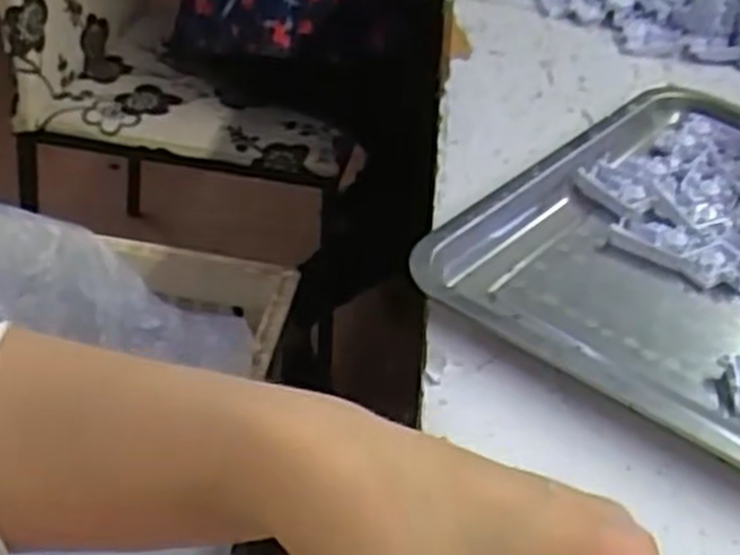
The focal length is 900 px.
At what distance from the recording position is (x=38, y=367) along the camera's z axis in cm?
27.3

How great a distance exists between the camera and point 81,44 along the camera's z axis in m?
1.31

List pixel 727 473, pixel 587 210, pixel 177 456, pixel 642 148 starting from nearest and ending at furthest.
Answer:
1. pixel 177 456
2. pixel 727 473
3. pixel 587 210
4. pixel 642 148

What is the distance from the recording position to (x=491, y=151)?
62.3 cm

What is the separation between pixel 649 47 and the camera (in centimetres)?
78.8

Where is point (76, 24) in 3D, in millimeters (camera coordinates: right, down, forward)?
(-398, -343, 1289)

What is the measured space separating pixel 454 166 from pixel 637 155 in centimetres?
13.1

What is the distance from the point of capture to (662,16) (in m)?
0.81

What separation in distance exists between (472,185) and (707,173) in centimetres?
16.3

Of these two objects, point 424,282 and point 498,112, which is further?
point 498,112

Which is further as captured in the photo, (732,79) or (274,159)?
(274,159)

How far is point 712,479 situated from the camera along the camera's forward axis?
395 mm

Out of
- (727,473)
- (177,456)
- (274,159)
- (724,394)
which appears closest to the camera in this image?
(177,456)

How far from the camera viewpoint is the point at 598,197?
58.2 cm

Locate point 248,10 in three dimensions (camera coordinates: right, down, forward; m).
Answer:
(-0.155, -0.344, 1.210)

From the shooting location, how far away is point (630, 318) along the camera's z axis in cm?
49.2

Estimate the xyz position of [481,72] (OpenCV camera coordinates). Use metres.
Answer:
(0.090, -0.164, 0.732)

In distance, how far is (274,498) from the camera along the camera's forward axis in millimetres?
218

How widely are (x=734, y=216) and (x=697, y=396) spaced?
17.1 centimetres

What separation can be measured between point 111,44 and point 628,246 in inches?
41.59

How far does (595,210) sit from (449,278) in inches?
5.59

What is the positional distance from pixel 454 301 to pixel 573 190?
0.566 ft

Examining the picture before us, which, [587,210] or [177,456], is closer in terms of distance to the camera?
[177,456]
